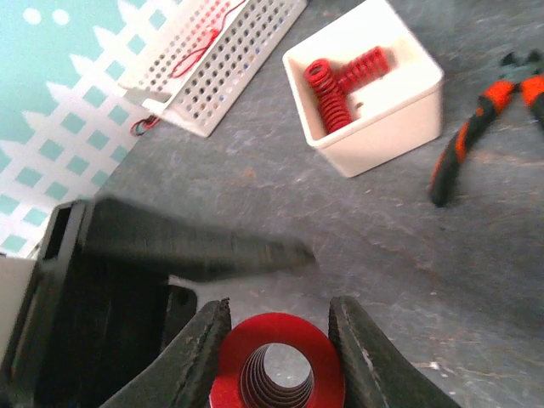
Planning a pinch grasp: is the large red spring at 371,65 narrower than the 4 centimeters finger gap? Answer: Yes.
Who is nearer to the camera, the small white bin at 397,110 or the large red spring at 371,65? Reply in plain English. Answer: I'd say the small white bin.
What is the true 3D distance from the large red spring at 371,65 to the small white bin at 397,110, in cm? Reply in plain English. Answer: 11.7 centimeters or so.
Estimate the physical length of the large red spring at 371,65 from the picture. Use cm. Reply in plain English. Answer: around 5.4 centimeters
